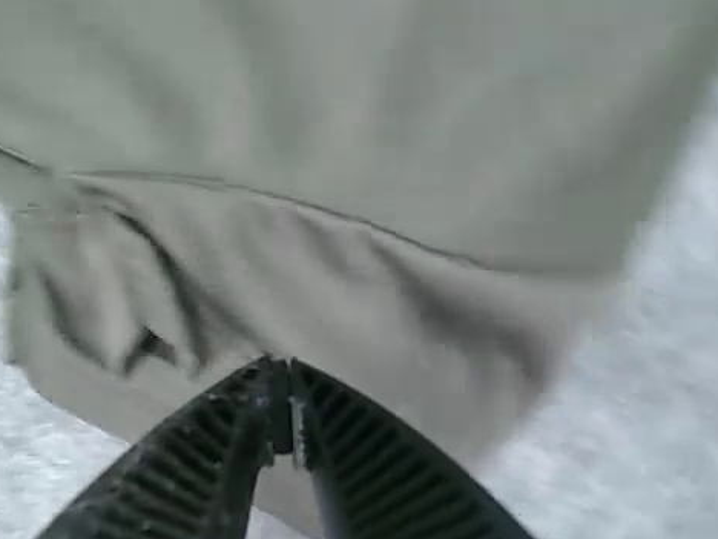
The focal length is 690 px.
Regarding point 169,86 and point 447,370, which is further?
point 447,370

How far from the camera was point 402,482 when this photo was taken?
0.098 metres

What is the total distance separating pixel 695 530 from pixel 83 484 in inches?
7.30

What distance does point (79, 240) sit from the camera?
173 mm

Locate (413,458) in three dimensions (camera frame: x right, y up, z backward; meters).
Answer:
(0.008, -0.028, -0.104)

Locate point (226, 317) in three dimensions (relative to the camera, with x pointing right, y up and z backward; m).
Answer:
(-0.035, -0.013, -0.183)

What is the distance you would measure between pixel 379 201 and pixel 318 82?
3.2 centimetres

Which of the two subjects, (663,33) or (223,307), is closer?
(663,33)

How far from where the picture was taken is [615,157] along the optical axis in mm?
166

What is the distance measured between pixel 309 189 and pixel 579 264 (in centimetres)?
7.1

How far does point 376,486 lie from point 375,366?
0.092 metres

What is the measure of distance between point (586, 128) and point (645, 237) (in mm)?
33

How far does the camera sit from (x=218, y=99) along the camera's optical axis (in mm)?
161

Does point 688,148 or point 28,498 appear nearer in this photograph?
point 688,148

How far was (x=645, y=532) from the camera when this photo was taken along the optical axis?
0.217 m

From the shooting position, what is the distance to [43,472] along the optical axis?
0.199 metres

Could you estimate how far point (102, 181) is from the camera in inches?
6.58

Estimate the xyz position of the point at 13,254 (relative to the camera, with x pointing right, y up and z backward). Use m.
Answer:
(-0.087, 0.004, -0.174)

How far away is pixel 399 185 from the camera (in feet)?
0.553

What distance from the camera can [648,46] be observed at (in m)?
0.156

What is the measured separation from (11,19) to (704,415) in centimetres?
20.4
